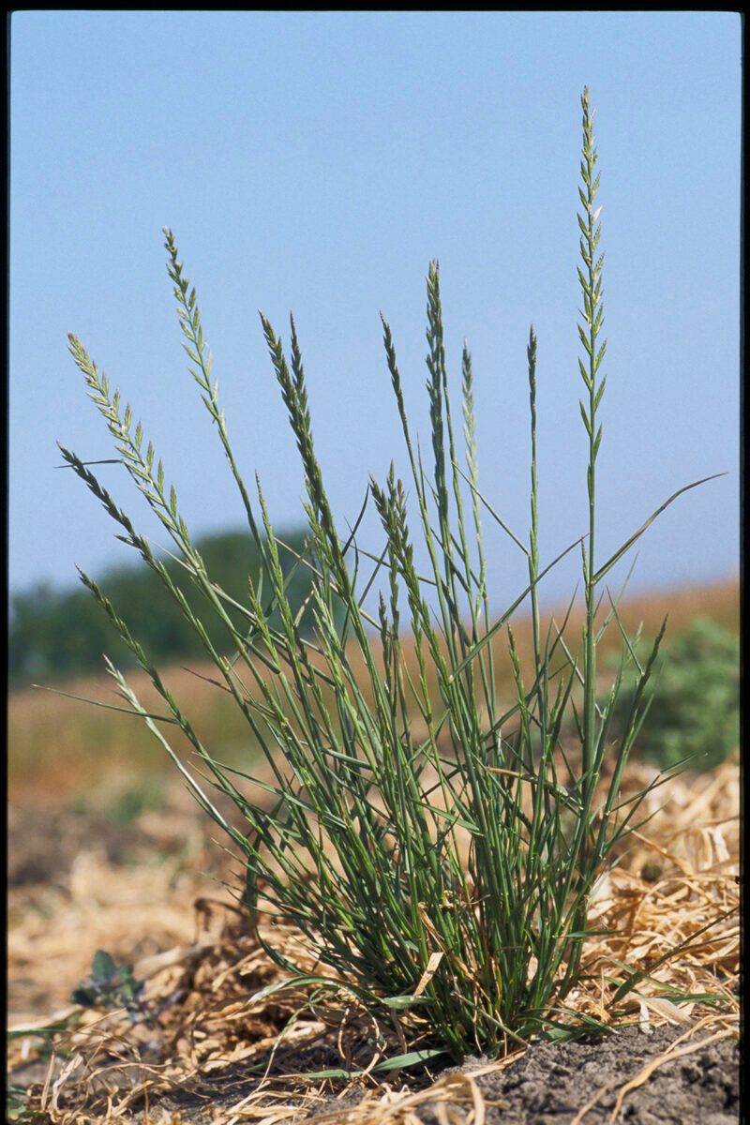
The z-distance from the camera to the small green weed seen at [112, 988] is 43 inches.
